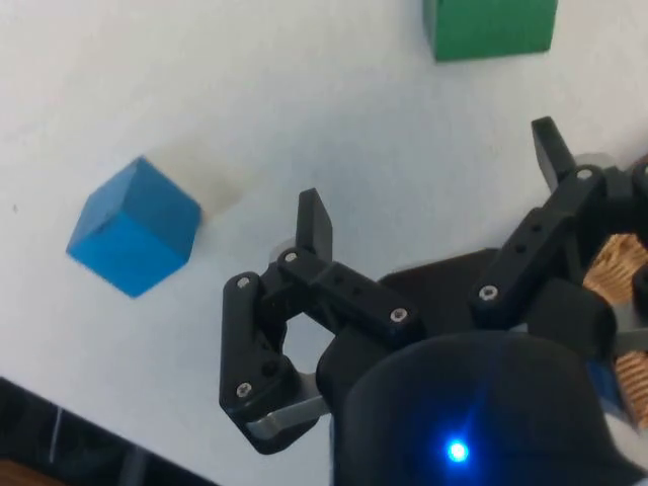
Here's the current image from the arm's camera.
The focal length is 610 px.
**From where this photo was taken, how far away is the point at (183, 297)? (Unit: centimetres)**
44.2

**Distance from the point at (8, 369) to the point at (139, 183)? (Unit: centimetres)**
25.1

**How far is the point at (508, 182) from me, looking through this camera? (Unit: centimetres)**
37.5

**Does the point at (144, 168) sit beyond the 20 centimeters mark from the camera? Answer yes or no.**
yes

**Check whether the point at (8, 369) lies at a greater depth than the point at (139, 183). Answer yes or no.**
yes

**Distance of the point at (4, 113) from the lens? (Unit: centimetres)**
34.3

